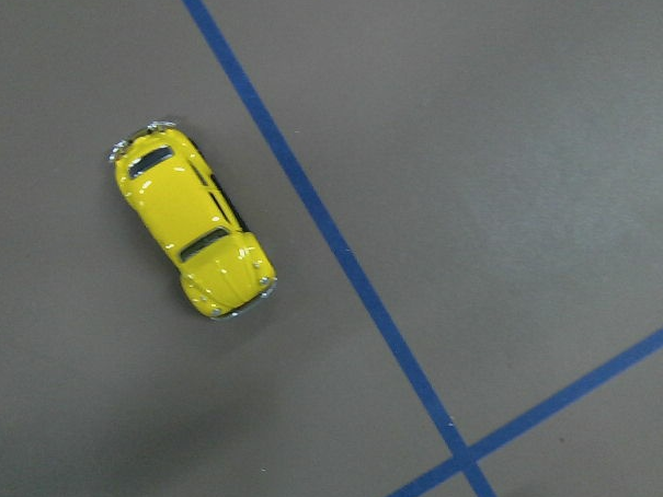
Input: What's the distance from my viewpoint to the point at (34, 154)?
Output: Close to 285 mm.
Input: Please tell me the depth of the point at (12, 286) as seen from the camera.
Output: Around 283 mm.
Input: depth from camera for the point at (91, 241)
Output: Roughly 286 mm.
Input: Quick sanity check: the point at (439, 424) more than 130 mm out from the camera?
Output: Yep.
